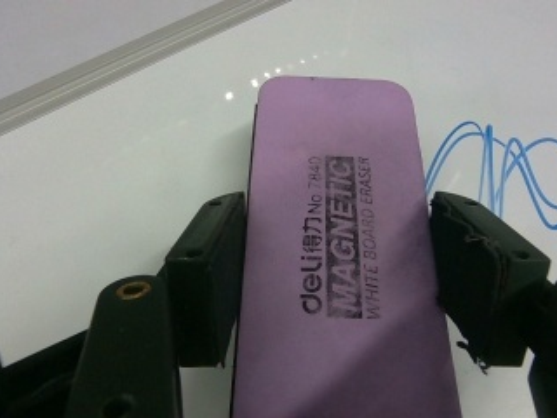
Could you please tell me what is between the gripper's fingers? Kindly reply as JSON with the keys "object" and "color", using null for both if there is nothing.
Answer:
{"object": "whiteboard eraser", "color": "purple"}
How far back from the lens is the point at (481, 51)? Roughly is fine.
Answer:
168 mm
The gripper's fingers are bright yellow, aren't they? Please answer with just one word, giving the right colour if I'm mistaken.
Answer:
Black
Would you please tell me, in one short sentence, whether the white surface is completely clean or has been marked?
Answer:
The white surface has been marked with blue looping lines.
